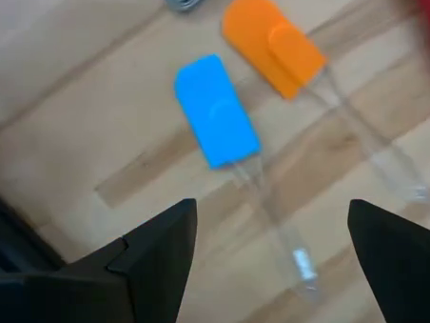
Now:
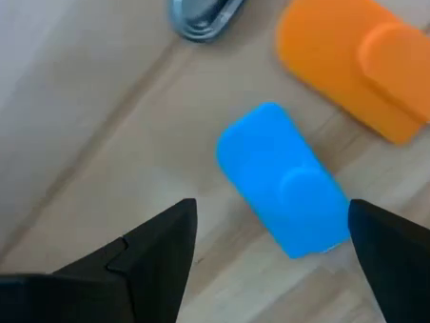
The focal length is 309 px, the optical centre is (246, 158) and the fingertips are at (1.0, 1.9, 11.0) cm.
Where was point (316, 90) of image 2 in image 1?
[243, 55]
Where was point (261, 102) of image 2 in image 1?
[209, 56]
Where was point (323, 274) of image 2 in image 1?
[232, 188]
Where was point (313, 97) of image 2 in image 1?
[241, 58]
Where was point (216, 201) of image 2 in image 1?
[168, 120]
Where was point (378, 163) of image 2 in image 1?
[275, 110]
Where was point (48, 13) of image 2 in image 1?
out of view
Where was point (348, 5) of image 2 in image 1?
[265, 9]
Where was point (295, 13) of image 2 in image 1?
[236, 6]
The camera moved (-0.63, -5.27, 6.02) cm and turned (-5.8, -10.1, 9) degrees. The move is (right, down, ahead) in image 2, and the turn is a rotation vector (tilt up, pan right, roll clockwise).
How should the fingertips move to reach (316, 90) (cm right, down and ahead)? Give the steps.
Same point in image 1: (243, 55)
Lens distortion: small
With the camera's turn undone = (243, 55) rotated by (5.8, 10.1, -9) degrees = (279, 15)
Parallax in y = 15 - 90 = -75 px
Pixels from centre = 15 - 158 = -143 px
Depth = (focal length · move down - pixels from centre · move ahead) / parallax = (309 · (-5.27) - (-143) · 6.02) / (-75) = (-1628.43 - (-860.86)) / (-75) = -767.57 / (-75) = 10.2 cm
Right of the camera = (x - centre x) · depth / focal length = (316 - 246) · 10.2 / 309 = 2.3 cm
Down from the camera = (y - centre y) · depth / focal length = (90 - 158) · 10.2 / 309 = -2.2 cm
From the fingertips = (right, down, depth) - fingertips = (2.3, -2.2, 10.2) - (1.0, 1.9, 11.0) = (1.3, -4.1, -0.8) cm
Between the fingers? no
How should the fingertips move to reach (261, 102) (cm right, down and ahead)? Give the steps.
Same point in image 1: (209, 56)
Lens distortion: small
With the camera's turn undone = (209, 56) rotated by (5.8, 10.1, -9) degrees = (245, 24)
Parallax in y = 24 - 102 = -78 px
Pixels from centre = 24 - 158 = -134 px
Depth = (focal length · move down - pixels from centre · move ahead) / parallax = (309 · (-5.27) - (-134) · 6.02) / (-78) = (-1628.43 - (-806.68)) / (-78) = -821.75 / (-78) = 10.5 cm
Right of the camera = (x - centre x) · depth / focal length = (261 - 246) · 10.5 / 309 = 0.5 cm
Down from the camera = (y - centre y) · depth / focal length = (102 - 158) · 10.5 / 309 = -1.9 cm
From the fingertips = (right, down, depth) - fingertips = (0.5, -1.9, 10.5) - (1.0, 1.9, 11.0) = (-0.5, -3.8, -0.5) cm
Between the fingers? no
